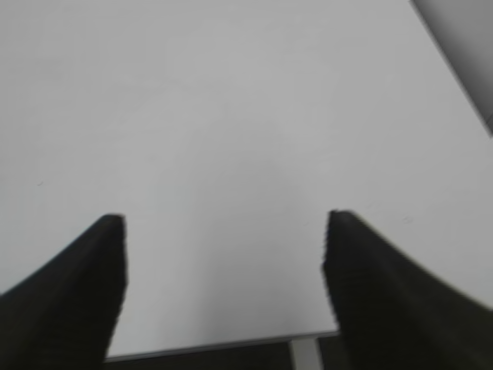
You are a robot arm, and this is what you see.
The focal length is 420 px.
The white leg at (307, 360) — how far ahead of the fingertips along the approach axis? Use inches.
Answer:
4.9 in
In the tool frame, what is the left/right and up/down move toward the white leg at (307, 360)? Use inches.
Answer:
2.4 in to the right, then 7.8 in down
